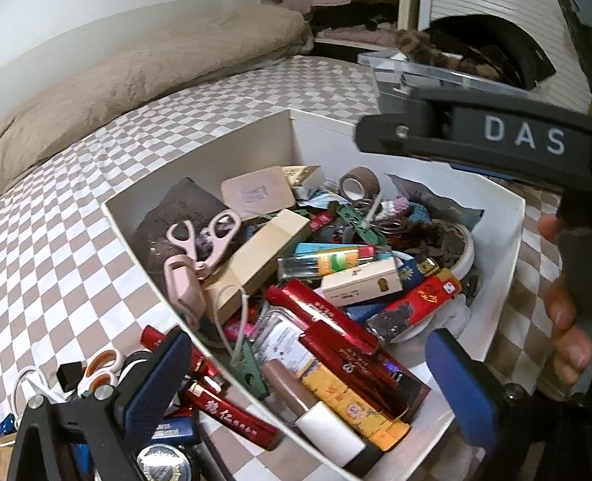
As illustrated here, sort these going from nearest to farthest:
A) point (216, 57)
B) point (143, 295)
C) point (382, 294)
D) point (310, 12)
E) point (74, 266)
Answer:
1. point (382, 294)
2. point (143, 295)
3. point (74, 266)
4. point (216, 57)
5. point (310, 12)

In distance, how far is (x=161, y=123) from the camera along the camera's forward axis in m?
0.637

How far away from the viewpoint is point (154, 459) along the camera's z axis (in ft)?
0.451

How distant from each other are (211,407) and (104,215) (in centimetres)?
36.6

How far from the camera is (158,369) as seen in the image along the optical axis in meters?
0.079

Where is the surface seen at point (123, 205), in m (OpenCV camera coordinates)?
(-0.171, -0.036, 0.241)

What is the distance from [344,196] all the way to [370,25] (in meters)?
1.124

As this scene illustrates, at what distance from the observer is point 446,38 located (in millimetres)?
281

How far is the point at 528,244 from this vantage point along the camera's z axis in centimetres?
28.5

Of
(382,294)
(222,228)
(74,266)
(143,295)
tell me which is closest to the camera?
(382,294)

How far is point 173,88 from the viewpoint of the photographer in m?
0.790

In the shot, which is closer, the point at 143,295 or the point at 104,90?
the point at 143,295

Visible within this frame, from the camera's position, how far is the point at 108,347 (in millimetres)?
235

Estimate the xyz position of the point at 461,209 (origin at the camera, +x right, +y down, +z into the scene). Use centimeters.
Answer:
(14.3, -2.8, 21.5)

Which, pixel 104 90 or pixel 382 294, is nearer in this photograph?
pixel 382 294

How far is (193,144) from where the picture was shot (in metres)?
0.531

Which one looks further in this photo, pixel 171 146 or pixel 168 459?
pixel 171 146

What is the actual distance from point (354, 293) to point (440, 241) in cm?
11.0

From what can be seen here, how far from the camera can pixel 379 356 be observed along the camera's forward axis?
0.576 feet

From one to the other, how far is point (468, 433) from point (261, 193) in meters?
0.285

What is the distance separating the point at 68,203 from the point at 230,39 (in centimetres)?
80.1

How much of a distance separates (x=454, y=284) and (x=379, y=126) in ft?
0.462

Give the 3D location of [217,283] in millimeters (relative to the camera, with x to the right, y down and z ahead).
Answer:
(-65, 35, 226)
